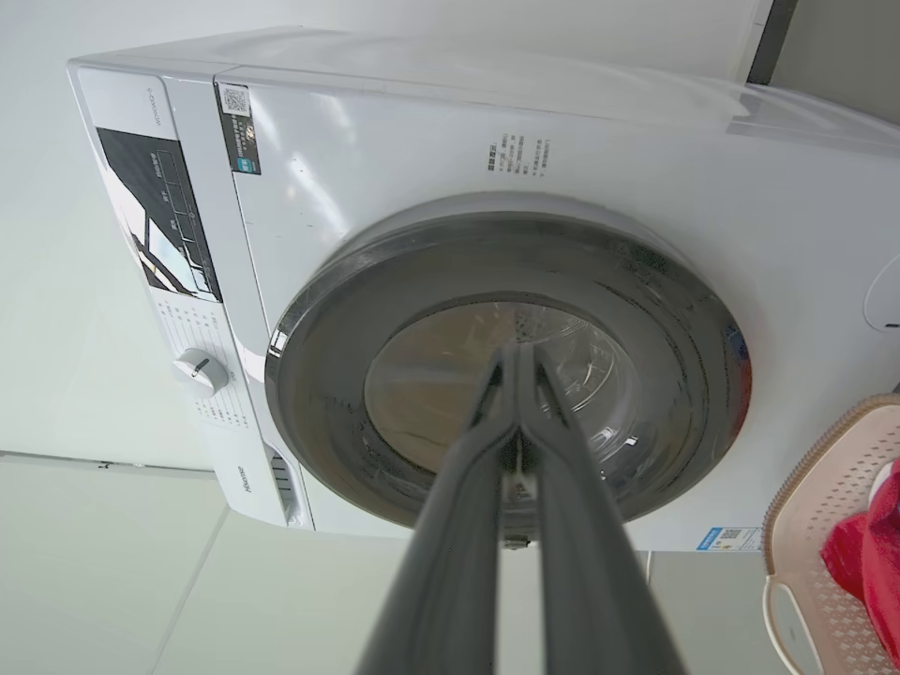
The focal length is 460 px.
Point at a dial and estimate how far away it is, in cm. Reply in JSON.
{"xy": [201, 373], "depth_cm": 48.8}
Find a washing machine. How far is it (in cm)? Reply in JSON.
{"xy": [405, 202], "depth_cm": 37.7}
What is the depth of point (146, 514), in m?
1.226
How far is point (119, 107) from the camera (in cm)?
33.8
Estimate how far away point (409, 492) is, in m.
0.580
